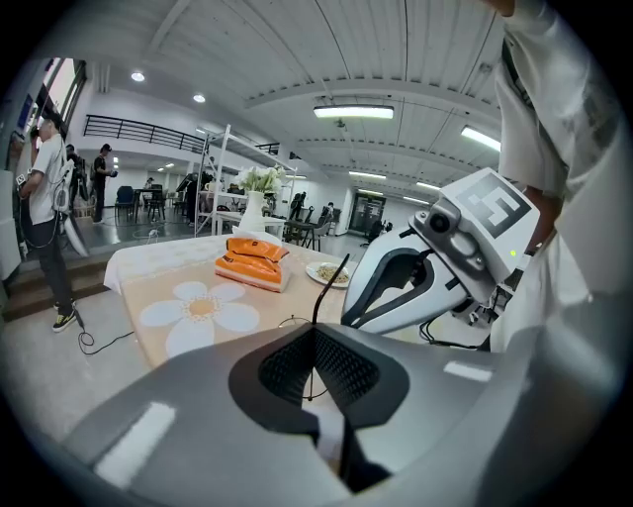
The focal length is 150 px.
Looking from the camera, how much further away is the spot at pixel [267, 130] than the spot at pixel [342, 274] (centimetres)? Just the number.
Answer: 240.9
the depth at the spot at pixel [197, 284] (centimetres)? Just the number.
Answer: 24.4
i need the depth for the spot at pixel [405, 245]
In centimetres, please. Just the number.
Answer: 12.9
Less than 35 centimetres from the camera: is that where the spot at pixel [187, 311] is? Yes or no?
Answer: yes
checking depth order, the spot at pixel [320, 190] or the spot at pixel [192, 295] nearer the camera?
Answer: spot at pixel [192, 295]
The spot at pixel [405, 245] to the spot at pixel [192, 295], how far (centimetres)? Just the number.
Answer: 32.0
What's the spatial distance between the spot at pixel [320, 190] and the spot at pixel [267, 130] (centimetres)? Just the number.
Answer: 247.1
